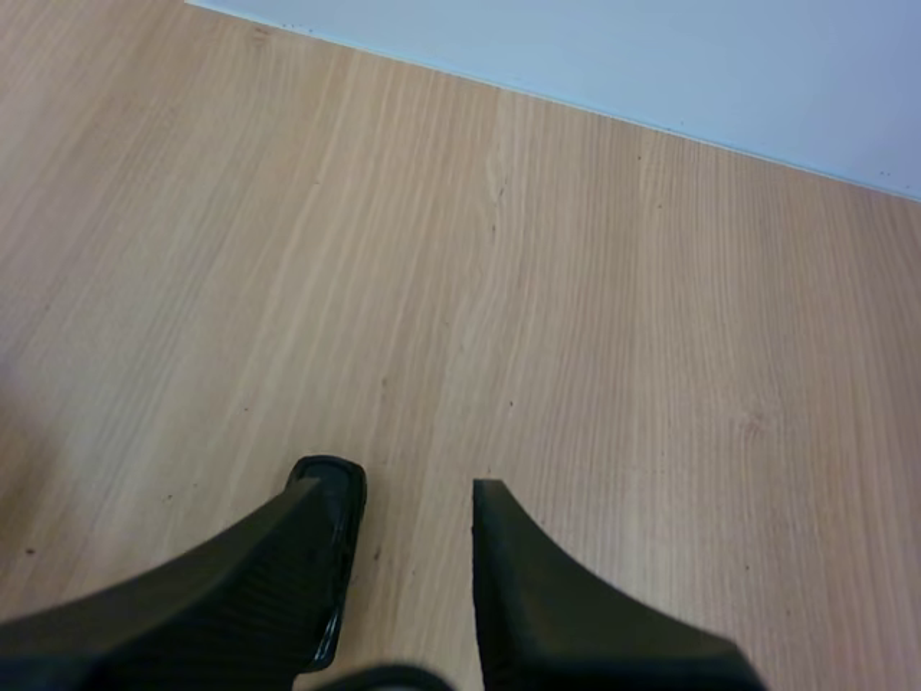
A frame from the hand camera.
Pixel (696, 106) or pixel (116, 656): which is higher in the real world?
pixel (116, 656)
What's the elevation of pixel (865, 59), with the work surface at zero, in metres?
about 0.07 meters
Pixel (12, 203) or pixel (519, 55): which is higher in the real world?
pixel (519, 55)
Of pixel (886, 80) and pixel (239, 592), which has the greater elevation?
pixel (239, 592)
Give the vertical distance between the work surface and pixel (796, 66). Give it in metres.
about 0.06 meters
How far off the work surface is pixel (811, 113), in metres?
about 0.03 meters
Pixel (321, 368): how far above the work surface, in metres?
about 0.00 meters
